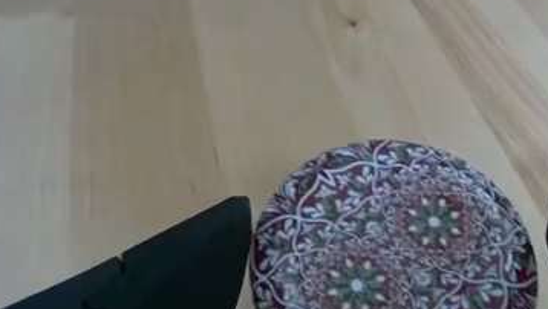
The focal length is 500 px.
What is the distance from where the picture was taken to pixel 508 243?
10.3 cm

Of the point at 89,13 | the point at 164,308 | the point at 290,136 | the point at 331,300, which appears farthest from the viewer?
the point at 89,13

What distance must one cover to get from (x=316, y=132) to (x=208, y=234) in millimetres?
96

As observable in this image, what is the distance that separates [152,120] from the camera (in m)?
0.188

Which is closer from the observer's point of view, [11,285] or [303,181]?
[303,181]

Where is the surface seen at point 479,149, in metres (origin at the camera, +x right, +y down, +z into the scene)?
(0.073, -0.002, 0.166)

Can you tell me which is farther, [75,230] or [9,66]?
[9,66]

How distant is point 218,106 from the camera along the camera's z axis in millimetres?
189

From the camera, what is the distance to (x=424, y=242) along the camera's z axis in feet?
0.345

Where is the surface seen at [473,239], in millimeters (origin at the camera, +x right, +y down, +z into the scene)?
(44, 19, 104)

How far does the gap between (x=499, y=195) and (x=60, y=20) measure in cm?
19.6

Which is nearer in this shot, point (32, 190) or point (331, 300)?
point (331, 300)

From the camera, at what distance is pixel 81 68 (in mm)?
207

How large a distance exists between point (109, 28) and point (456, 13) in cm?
15.1

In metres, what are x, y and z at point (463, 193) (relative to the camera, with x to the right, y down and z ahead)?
(0.044, 0.009, 0.111)

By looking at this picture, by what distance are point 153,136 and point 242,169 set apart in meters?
0.035

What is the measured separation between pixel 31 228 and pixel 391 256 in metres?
0.116

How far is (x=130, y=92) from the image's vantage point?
0.197 meters

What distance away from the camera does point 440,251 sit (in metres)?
0.104

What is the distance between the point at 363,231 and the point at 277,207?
0.020 metres

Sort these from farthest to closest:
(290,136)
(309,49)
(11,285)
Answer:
(309,49)
(290,136)
(11,285)

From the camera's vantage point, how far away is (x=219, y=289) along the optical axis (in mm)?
93

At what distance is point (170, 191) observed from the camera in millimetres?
168
